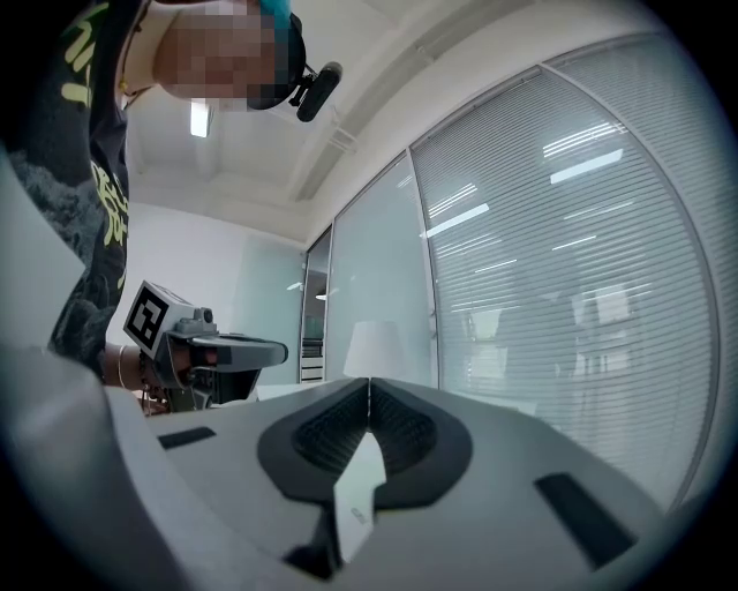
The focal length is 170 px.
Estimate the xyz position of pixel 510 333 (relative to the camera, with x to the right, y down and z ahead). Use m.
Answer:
(0.417, 0.124, 0.425)

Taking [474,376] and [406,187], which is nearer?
[474,376]

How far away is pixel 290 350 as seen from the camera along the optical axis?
1.764 meters

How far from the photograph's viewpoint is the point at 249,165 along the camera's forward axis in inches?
66.92

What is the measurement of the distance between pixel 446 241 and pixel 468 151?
17.16 inches

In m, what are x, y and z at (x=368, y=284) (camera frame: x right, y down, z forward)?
(-0.004, -0.038, 1.007)

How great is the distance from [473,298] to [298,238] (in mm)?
2151

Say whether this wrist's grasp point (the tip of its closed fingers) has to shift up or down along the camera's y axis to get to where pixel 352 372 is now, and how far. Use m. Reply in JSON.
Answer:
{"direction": "down", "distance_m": 0.165}

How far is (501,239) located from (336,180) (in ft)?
6.034

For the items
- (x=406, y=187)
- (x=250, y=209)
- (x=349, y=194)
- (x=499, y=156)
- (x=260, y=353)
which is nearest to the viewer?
(x=260, y=353)

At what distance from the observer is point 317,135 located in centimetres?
147.3

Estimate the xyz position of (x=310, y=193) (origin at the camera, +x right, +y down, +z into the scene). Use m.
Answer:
(-0.837, -1.403, 2.243)

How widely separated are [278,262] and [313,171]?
125.7 cm

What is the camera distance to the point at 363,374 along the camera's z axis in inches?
16.69

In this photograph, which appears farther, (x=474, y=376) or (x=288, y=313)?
(x=288, y=313)

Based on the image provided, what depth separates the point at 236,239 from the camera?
1.646 metres

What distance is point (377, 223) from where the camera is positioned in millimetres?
1028

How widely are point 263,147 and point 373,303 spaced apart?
228.0 centimetres

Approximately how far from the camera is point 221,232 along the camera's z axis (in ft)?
5.105

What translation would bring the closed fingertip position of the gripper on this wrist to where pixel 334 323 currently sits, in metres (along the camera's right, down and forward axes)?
(-0.245, 0.189, 1.153)

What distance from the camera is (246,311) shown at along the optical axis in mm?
1584

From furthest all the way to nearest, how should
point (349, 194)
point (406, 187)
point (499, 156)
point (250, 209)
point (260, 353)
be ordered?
1. point (250, 209)
2. point (349, 194)
3. point (406, 187)
4. point (499, 156)
5. point (260, 353)

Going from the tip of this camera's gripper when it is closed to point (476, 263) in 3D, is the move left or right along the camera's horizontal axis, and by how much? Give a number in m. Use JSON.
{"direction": "right", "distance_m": 0.375}

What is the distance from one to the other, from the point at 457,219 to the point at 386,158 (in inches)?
32.48

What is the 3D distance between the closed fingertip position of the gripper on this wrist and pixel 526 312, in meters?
0.540

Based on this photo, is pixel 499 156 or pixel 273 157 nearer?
pixel 499 156

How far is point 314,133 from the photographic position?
144.5 cm
